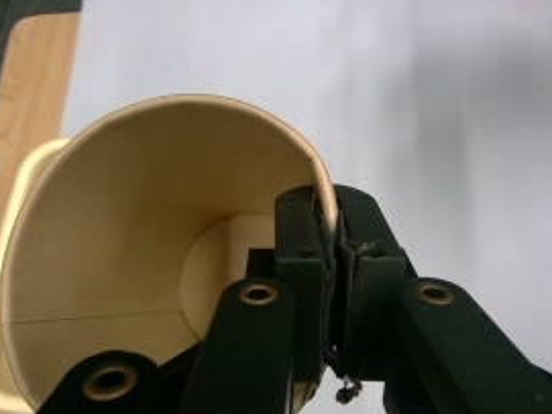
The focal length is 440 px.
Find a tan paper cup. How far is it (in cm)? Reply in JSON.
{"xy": [145, 215], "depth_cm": 16.9}
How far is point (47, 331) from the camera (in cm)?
12.3
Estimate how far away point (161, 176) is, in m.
0.160
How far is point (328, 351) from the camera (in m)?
0.084
